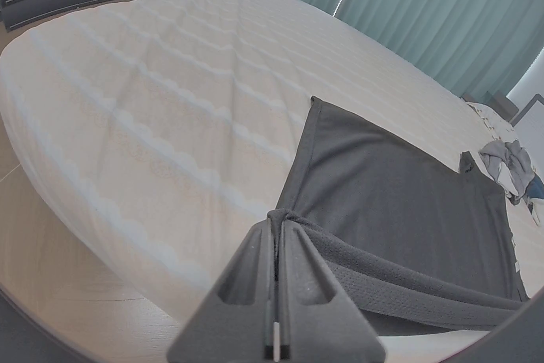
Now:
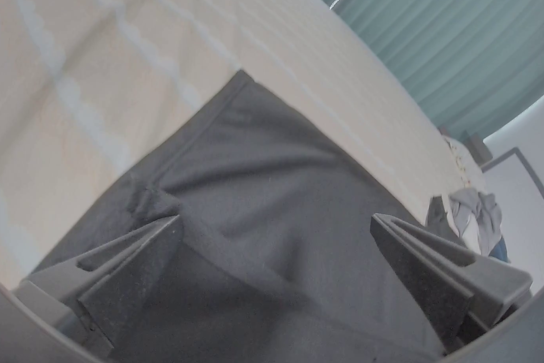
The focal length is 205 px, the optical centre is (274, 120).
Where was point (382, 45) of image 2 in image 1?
[389, 34]
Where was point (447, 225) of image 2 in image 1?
[480, 173]
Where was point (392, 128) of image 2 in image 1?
[416, 108]
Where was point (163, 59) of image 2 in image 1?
[273, 101]
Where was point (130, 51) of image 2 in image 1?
[255, 100]
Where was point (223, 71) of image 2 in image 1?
[304, 100]
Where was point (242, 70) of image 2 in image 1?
[313, 96]
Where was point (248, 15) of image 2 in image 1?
[293, 54]
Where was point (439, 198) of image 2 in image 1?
[468, 153]
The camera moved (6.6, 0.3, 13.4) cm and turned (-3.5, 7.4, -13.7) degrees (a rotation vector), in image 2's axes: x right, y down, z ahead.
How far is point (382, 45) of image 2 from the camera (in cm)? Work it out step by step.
In image 1: (389, 34)
Lens distortion: too large to triangulate
Estimated depth ≈ 135.0 cm
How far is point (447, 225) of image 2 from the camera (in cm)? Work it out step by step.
In image 1: (480, 173)
Lens distortion: too large to triangulate
Estimated depth ≈ 33.6 cm
